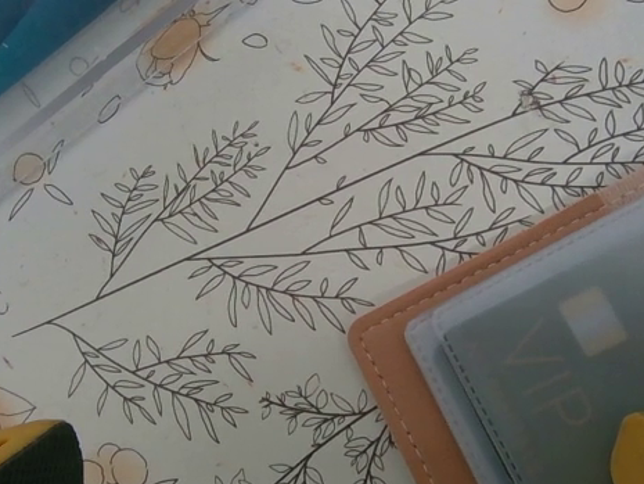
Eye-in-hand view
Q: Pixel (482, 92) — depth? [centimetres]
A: 11.5 cm.
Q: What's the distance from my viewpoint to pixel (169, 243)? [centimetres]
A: 12.7 cm.
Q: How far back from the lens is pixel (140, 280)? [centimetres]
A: 12.8 cm.
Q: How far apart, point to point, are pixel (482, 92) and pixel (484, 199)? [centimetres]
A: 2.3 cm.
